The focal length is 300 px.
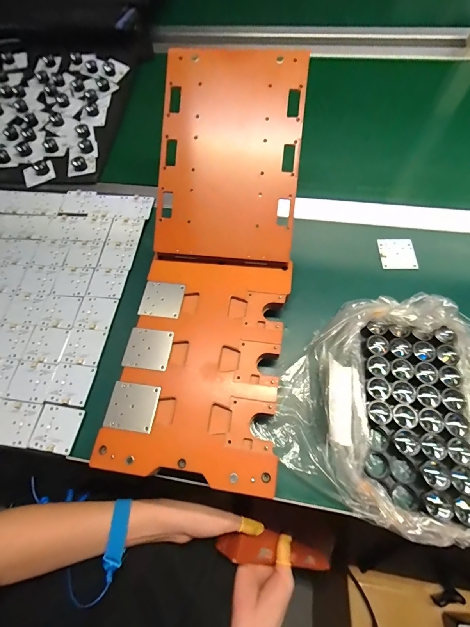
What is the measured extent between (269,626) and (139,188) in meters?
0.618

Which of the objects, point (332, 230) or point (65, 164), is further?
point (65, 164)

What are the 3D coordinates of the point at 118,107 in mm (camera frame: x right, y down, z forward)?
(-216, -381, 551)

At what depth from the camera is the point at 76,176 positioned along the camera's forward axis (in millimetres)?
481

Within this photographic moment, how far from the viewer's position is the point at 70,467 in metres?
0.429

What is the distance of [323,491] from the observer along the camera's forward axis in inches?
10.96

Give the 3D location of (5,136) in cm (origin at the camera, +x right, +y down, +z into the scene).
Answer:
(-38.9, -30.1, 50.4)

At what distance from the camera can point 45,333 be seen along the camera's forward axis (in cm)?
36.1

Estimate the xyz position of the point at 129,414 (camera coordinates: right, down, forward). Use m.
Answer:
(-0.103, 0.099, 0.290)

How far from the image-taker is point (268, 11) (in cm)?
88.5

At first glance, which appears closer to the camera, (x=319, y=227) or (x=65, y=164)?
(x=319, y=227)

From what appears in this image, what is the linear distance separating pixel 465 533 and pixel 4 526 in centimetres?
44.9

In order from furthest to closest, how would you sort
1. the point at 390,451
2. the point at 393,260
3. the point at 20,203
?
the point at 20,203 > the point at 393,260 > the point at 390,451

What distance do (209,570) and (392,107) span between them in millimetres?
1007

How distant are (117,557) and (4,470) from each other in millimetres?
190

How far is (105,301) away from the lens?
1.234ft

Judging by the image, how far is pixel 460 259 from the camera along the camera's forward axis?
0.389m

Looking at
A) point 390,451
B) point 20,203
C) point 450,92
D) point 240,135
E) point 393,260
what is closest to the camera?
point 390,451

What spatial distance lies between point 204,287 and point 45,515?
31.5cm

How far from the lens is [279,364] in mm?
344

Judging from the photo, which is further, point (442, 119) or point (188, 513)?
point (442, 119)

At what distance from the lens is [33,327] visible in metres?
0.367

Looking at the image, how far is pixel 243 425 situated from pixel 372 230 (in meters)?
0.308
